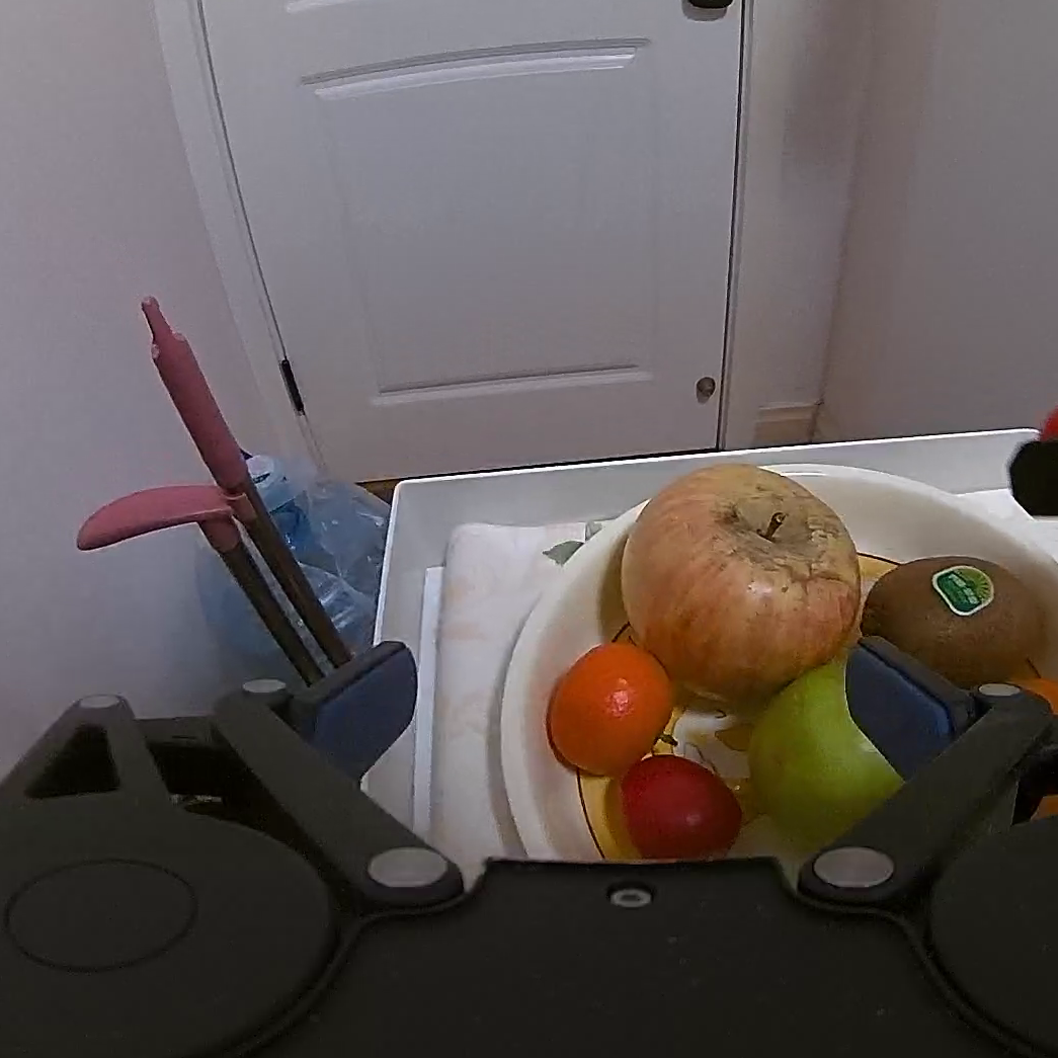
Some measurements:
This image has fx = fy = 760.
Q1. If the green apple @ column 819, row 776 slides left in the image, does the sideways gap between it and the large orange @ column 611, row 707 get smaller?
Options: no | yes
A1. yes

Q2. Is the part of the white bowl @ column 897, row 519 lost if only the left half of the frame is kept?
Options: no | yes
A2. yes

Q3. Suppose the image is mirrored so that its top and bottom trade places. Is the large red-yellow apple @ column 740, row 574 then on the right or left side?
Options: left | right
A3. right

